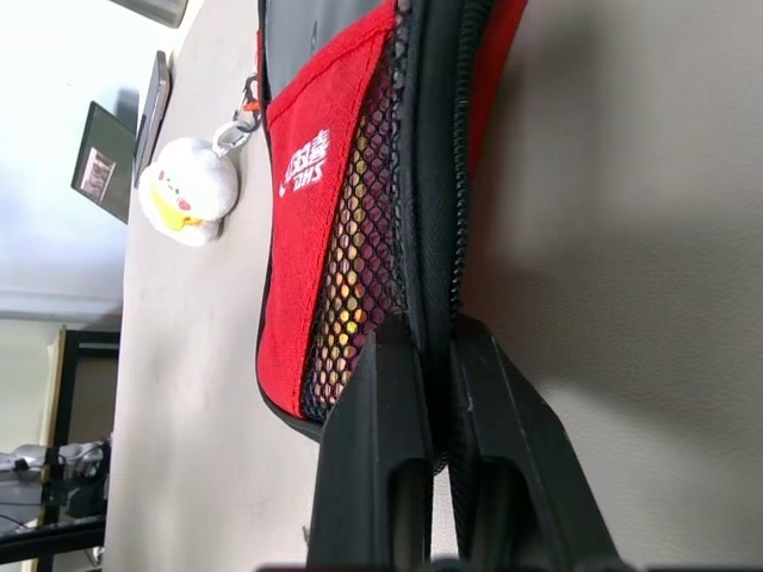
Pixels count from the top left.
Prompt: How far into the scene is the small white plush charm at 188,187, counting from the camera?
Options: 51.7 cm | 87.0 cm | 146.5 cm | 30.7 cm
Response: 30.7 cm

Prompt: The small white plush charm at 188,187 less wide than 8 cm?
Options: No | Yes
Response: Yes

